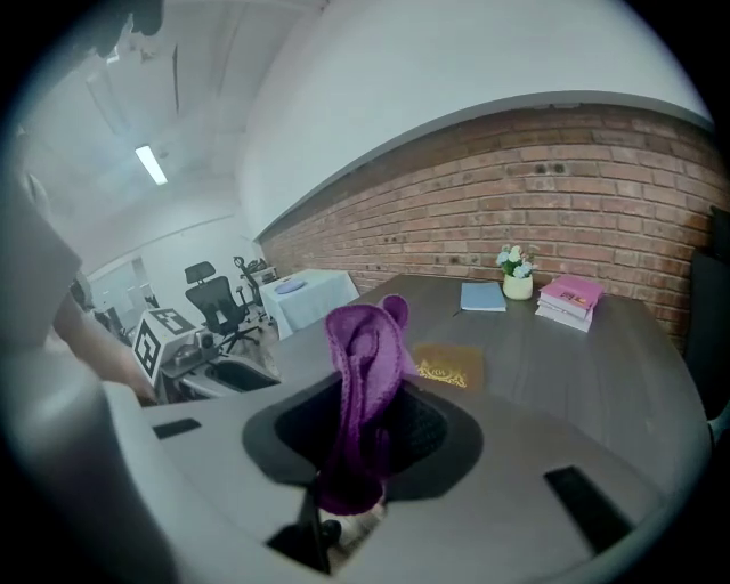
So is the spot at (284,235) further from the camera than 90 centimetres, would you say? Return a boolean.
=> true
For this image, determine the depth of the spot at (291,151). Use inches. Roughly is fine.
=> ~43 inches
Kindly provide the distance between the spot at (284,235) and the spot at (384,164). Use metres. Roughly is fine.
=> ~1.80 metres
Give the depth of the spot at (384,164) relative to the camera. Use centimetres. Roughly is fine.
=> ~79 centimetres
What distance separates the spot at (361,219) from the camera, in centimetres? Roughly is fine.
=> ~108 centimetres
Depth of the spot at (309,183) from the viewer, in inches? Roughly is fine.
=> ~43 inches
